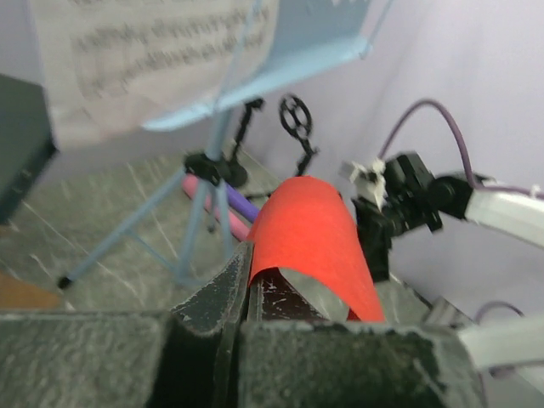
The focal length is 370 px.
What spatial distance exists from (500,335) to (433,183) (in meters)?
0.230

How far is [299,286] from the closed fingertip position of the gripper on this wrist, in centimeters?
62.9

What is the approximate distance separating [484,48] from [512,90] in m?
0.094

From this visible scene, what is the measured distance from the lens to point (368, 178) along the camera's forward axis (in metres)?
0.532

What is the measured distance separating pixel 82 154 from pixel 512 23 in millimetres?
852

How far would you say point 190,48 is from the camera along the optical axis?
24.5 cm

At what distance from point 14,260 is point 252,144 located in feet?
2.293

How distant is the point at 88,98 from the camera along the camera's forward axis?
20.1 cm

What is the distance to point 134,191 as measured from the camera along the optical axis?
2.620 ft

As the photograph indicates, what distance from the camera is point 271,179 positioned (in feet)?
3.328

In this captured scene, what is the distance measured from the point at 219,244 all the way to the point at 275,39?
1.661ft

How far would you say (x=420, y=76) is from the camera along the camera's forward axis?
0.759m

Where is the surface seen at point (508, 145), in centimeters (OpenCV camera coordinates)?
(45.0, -11.1, 69.5)

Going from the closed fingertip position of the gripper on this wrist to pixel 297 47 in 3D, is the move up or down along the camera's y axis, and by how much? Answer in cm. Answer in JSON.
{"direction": "up", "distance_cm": 18.4}

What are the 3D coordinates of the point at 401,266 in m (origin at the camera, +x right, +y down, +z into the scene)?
(0.325, 0.157, 0.920)

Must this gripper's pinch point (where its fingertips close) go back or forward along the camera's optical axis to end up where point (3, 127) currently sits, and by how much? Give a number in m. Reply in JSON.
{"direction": "forward", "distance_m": 0.199}

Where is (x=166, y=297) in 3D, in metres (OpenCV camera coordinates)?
(-0.182, 0.161, 0.628)

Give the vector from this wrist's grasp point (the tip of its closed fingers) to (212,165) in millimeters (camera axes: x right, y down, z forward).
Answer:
(-69, -67, 314)

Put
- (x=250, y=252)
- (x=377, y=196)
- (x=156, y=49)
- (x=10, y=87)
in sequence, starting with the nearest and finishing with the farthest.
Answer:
(x=250, y=252), (x=156, y=49), (x=10, y=87), (x=377, y=196)

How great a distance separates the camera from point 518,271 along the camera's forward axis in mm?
749

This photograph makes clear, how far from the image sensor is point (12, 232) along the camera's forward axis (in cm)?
62.2

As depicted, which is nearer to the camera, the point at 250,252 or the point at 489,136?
the point at 250,252

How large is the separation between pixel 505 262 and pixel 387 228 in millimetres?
418

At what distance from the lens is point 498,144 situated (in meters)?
0.705

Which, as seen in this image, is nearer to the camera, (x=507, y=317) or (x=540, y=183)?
(x=540, y=183)

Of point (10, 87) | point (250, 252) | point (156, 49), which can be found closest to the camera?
point (250, 252)

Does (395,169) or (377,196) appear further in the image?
(395,169)
